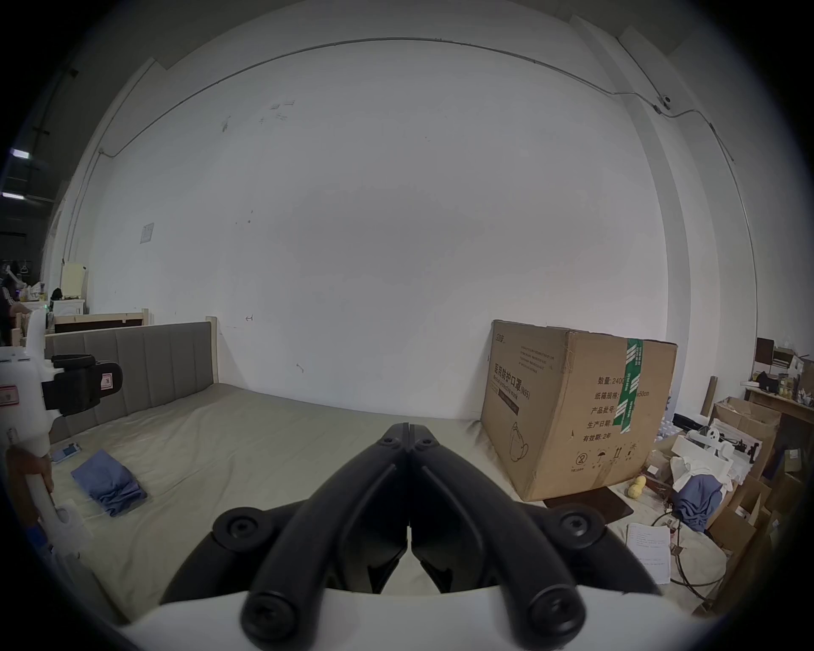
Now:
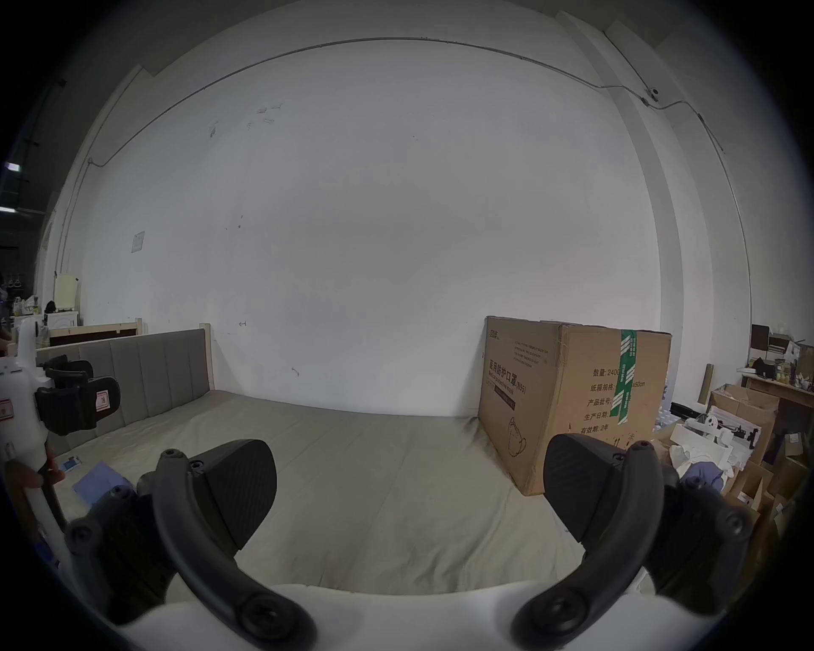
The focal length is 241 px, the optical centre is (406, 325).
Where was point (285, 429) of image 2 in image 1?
[287, 425]
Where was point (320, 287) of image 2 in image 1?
[328, 284]
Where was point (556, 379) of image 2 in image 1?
[561, 385]
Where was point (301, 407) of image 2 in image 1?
[304, 403]
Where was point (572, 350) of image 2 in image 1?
[578, 357]
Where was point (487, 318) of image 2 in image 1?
[494, 322]
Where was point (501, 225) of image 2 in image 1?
[511, 229]
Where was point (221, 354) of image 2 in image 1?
[226, 348]
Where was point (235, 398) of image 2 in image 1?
[239, 392]
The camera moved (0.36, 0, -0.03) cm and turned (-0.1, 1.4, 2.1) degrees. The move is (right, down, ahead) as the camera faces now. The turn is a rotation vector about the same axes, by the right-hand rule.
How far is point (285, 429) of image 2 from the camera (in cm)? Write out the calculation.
In image 1: (287, 425)
Lens distortion: too large to triangulate
Depth ≈ 83.0 cm
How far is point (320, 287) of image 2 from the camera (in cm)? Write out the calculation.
In image 1: (328, 284)
Lens distortion: small
Without the rotation = (328, 284) rotated by (0.1, -1.4, -2.1) degrees = (320, 286)
Shift in y = 286 - 287 = -1 px, too small to triangulate
Depth ≈ 109.8 cm
